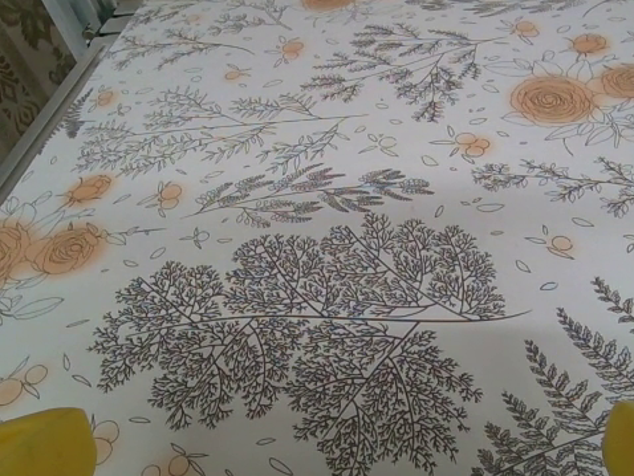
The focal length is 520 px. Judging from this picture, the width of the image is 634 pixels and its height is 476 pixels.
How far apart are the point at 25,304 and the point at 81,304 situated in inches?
1.03

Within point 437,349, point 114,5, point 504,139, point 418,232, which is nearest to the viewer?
point 437,349

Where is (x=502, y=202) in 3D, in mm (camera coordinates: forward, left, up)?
(215, -78, 15)

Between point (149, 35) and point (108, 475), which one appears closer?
point (108, 475)

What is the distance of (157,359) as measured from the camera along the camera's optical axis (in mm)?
193

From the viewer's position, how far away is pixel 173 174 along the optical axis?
26.2cm

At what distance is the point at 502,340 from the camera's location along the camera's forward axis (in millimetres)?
175

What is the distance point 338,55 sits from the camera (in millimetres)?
310

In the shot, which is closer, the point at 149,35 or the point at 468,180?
the point at 468,180

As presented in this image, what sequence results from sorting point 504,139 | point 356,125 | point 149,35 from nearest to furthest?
point 504,139 < point 356,125 < point 149,35

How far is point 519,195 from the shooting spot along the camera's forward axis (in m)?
0.216

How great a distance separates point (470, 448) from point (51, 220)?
21.4 centimetres

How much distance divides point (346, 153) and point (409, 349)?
10.9cm

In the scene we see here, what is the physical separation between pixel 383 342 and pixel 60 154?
213 mm

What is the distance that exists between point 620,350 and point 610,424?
8.8 centimetres

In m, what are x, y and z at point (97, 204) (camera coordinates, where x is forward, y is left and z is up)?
(0.256, 0.107, 0.016)

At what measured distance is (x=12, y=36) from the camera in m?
0.391

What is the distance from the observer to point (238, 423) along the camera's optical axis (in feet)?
0.564

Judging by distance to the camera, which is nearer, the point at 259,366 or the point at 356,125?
the point at 259,366

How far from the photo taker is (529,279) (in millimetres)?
189

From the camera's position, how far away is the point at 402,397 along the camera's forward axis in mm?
168

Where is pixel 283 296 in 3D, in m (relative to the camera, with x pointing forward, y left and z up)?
(0.202, 0.013, -0.023)
